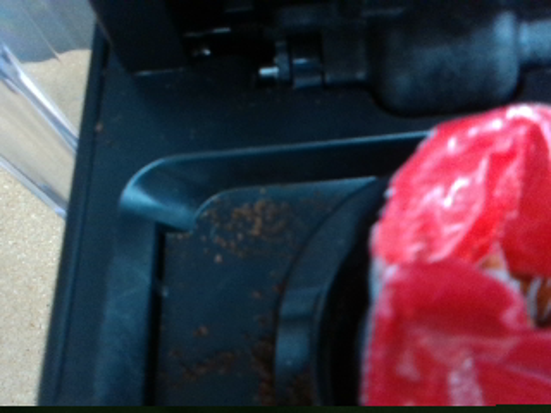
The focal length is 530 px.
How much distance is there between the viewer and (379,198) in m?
0.08

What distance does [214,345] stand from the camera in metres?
0.08

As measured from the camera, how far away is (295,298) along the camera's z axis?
0.07m

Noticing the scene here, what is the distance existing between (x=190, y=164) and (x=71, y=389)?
3.6cm

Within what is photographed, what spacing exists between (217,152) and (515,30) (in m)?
0.05

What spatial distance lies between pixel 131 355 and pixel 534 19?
0.08 meters

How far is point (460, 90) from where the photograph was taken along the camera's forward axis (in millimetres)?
81

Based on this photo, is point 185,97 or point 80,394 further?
point 185,97

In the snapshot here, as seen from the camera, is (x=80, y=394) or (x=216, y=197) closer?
(x=80, y=394)

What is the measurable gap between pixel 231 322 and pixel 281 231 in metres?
0.02

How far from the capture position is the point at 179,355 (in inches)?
3.03

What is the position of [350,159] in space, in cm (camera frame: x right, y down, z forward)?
(1.1, -0.7, 8.4)

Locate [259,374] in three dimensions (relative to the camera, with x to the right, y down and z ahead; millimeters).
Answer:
(-4, 24, 75)

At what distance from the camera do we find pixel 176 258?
0.08m

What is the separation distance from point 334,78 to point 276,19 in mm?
13

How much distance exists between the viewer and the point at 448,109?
8.1 cm

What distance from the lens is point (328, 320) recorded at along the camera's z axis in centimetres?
7.2

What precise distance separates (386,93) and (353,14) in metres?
0.01

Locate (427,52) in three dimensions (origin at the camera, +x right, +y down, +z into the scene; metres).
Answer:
(0.022, -0.023, 0.080)

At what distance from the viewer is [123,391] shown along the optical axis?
70 mm
